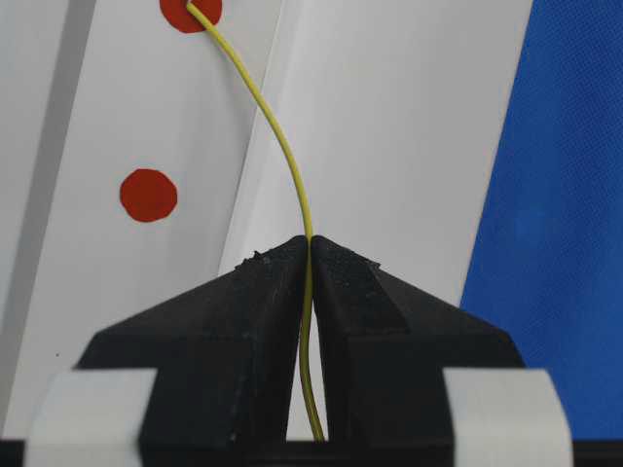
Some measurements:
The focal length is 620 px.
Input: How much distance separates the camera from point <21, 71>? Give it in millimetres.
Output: 189 mm
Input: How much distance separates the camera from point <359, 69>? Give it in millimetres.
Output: 216 mm
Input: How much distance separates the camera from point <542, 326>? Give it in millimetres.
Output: 231 mm
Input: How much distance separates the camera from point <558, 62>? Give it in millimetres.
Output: 225 mm
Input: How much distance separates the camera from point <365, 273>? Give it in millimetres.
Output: 125 mm
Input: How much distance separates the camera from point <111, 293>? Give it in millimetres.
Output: 184 mm
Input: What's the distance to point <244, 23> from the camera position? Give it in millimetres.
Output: 180 mm
